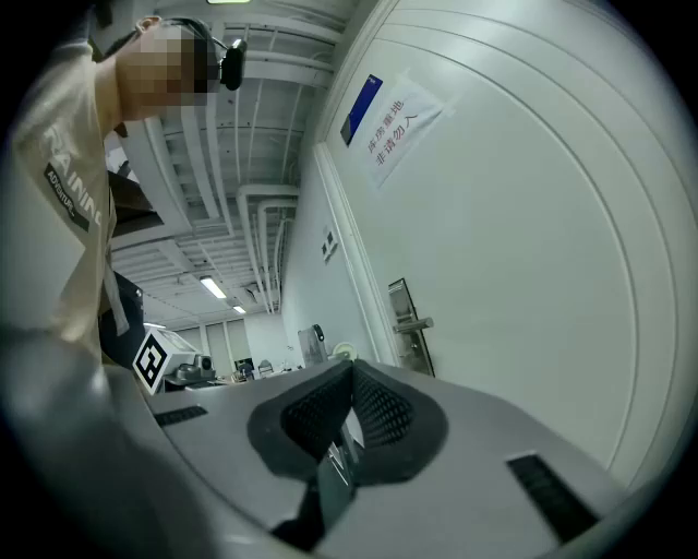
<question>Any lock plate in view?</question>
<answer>yes</answer>
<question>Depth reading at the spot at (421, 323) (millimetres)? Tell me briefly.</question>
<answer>Somewhere near 348 mm.</answer>
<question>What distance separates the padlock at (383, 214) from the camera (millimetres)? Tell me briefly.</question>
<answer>I'd need a view that shows the padlock, and this one doesn't.</answer>
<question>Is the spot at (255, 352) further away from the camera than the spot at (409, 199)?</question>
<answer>yes</answer>
